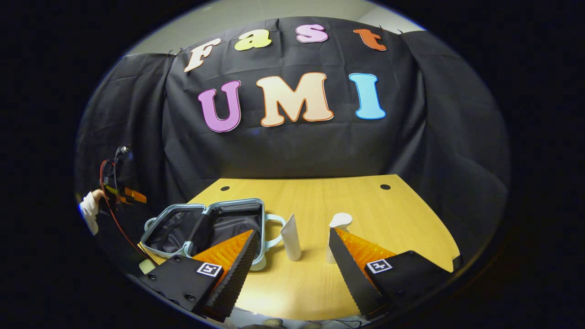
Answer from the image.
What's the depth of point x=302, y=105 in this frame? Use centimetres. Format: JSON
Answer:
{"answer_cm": 66.9}
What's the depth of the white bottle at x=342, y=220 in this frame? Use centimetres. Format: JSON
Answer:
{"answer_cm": 25.0}
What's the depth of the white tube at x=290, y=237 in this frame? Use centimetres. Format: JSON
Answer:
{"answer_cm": 28.8}
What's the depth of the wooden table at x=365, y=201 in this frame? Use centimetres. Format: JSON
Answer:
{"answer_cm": 56.7}
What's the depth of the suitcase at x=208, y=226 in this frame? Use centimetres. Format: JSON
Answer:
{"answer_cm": 42.5}
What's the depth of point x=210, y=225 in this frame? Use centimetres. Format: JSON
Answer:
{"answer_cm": 44.1}
